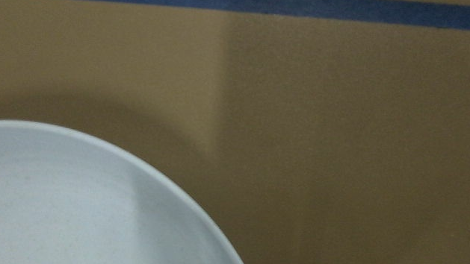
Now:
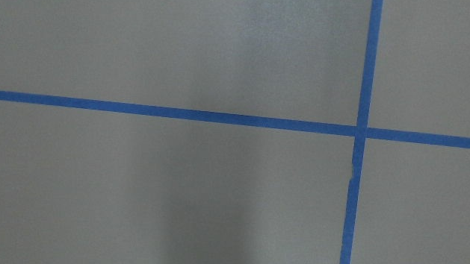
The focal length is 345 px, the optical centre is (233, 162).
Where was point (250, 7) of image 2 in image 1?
out of view
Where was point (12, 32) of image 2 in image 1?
out of view
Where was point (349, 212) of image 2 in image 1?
out of view
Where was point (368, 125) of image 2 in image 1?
out of view
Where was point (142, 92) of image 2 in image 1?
out of view
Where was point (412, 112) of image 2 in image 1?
out of view
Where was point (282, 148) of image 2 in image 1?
[365, 64]
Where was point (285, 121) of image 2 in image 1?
[373, 5]
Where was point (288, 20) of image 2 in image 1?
out of view
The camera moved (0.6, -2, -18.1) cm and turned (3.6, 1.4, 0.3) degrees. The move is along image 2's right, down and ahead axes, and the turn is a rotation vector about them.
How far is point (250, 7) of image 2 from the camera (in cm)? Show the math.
Match in image 1: out of view, so can't triangulate
Estimated depth ≈ 33.9 cm
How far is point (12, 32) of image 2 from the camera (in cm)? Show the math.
Match in image 1: out of view, so can't triangulate
Estimated depth ≈ 35.9 cm
